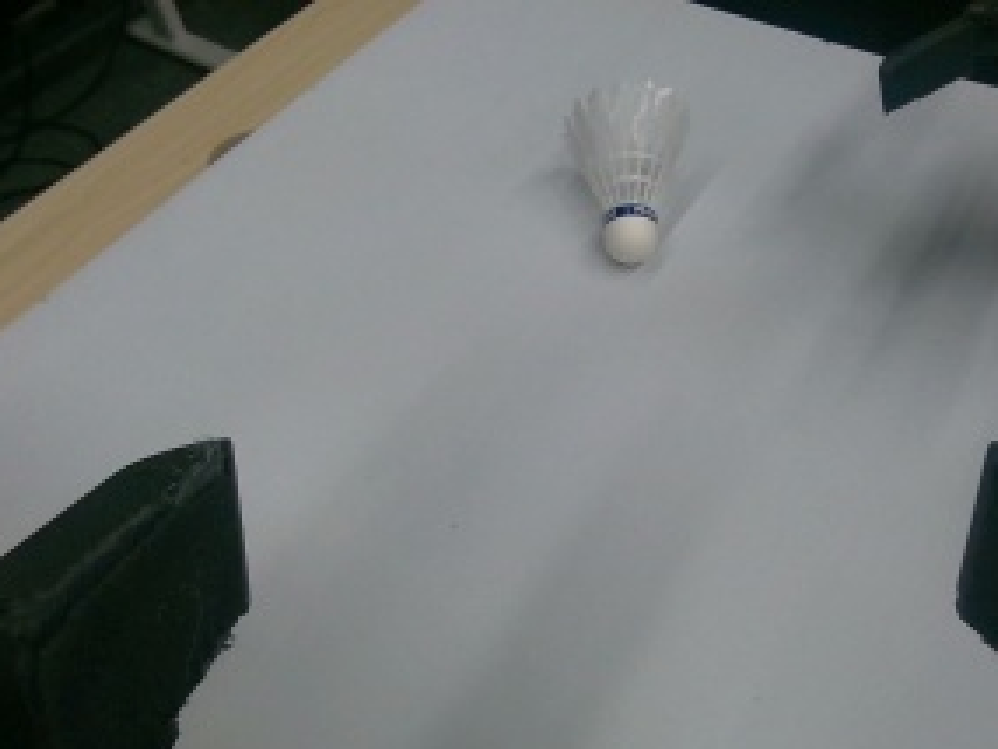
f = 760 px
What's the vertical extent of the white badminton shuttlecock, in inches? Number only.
2.1
